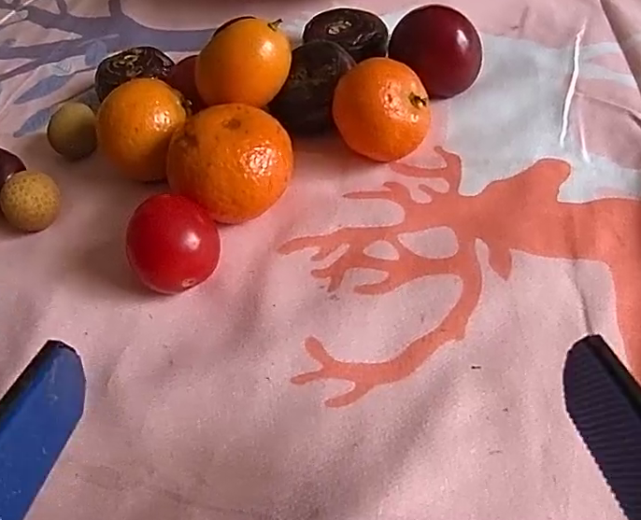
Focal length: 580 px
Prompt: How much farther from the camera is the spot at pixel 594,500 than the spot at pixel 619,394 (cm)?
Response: 4.0 cm

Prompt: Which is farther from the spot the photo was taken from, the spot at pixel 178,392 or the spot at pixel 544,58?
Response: The spot at pixel 544,58

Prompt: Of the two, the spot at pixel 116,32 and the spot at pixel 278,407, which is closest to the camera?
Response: The spot at pixel 278,407

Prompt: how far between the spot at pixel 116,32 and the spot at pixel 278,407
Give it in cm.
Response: 25.6 cm

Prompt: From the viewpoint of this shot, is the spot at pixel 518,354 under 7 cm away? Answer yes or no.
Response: No

